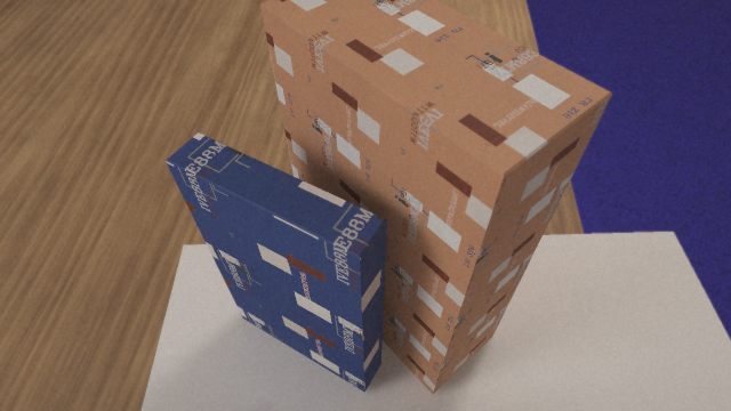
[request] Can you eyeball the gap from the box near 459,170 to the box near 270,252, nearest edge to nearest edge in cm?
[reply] Approx. 1.2 centimeters.
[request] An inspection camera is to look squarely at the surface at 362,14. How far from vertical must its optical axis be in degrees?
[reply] Approx. 0°.
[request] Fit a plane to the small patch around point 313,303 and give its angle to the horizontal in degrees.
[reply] Approx. 90°.
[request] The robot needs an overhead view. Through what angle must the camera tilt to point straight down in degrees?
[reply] Approx. 38°.
